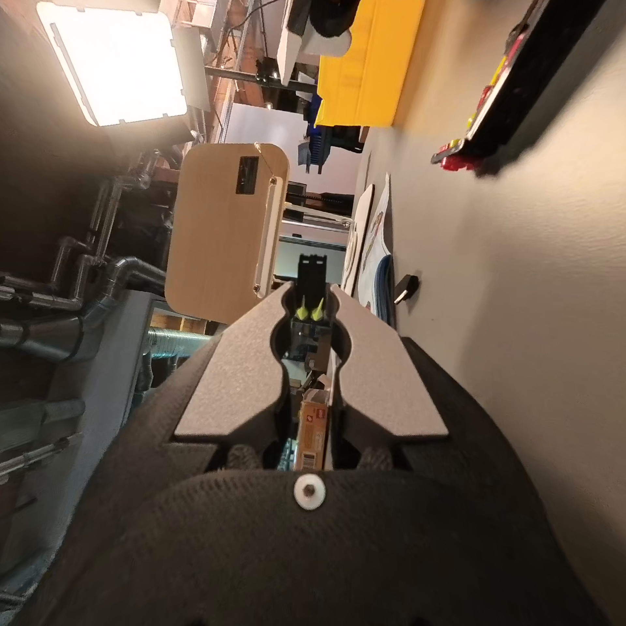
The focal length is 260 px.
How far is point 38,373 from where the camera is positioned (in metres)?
2.458

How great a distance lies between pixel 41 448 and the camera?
2177mm

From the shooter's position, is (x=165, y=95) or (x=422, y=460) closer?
(x=422, y=460)

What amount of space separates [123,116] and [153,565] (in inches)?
38.92

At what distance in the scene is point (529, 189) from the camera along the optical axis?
0.094 metres

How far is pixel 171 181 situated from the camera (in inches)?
115.92

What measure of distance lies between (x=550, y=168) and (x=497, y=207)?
0.024 m

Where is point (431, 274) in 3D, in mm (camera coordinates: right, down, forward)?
(72, -24, 160)

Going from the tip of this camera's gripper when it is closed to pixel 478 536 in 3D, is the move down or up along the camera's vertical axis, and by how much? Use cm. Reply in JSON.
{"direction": "down", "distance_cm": 5.3}

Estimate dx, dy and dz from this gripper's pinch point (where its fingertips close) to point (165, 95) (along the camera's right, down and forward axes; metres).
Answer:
(-0.418, -0.602, 0.592)

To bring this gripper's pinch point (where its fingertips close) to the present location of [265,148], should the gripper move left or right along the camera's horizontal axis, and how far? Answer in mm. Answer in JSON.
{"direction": "left", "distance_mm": 86}

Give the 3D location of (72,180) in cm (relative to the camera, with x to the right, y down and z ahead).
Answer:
(-225.0, -123.6, 245.4)

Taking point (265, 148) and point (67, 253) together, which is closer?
point (265, 148)

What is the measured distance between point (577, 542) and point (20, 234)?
129.16 inches

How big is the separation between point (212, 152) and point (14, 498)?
3667 millimetres

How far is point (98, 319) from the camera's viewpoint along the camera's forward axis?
101.28 inches

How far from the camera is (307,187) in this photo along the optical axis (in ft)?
16.031

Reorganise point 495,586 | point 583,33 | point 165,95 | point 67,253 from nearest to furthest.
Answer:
point 495,586 → point 583,33 → point 165,95 → point 67,253

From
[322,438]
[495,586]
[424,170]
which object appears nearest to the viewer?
[495,586]

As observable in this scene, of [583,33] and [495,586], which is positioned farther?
[583,33]

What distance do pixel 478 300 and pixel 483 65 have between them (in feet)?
0.431

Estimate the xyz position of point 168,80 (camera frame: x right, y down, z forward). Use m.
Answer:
(-0.402, -0.646, 0.730)

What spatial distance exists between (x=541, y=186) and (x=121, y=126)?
973 mm

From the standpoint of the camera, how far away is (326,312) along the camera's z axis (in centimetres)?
14.2

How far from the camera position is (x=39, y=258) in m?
2.309

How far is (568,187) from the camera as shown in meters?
0.078

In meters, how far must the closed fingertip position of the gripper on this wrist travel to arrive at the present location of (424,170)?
0.137
